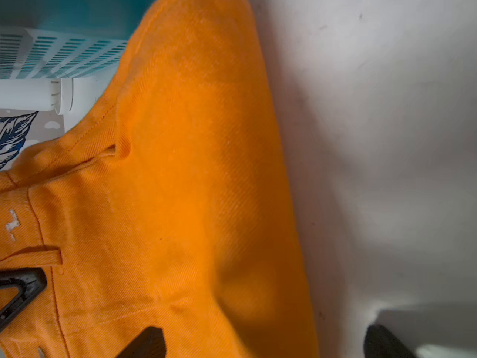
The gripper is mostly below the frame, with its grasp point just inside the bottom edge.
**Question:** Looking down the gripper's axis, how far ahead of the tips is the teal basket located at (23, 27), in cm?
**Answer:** 9.1

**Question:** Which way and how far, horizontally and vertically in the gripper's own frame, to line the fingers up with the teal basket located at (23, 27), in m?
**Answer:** left 0.127 and up 0.104

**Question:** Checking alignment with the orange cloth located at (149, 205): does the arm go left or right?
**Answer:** left

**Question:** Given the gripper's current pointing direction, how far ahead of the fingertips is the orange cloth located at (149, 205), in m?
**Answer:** 0.070

